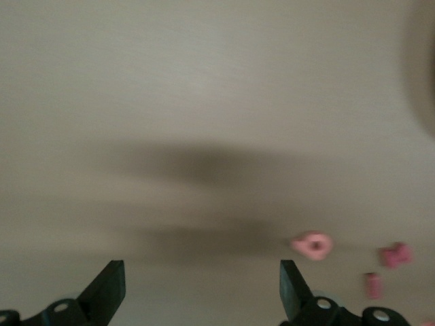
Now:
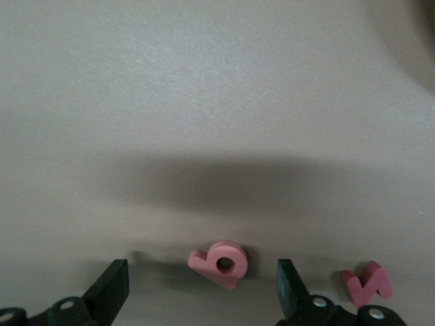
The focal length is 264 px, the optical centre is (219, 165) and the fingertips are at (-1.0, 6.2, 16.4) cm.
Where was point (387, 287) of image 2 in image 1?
[409, 255]
